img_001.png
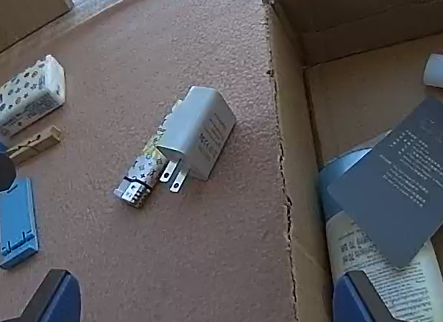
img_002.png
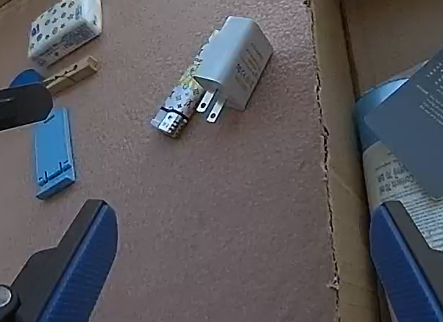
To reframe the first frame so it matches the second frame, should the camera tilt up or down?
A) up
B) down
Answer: B
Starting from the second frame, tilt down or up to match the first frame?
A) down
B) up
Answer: B
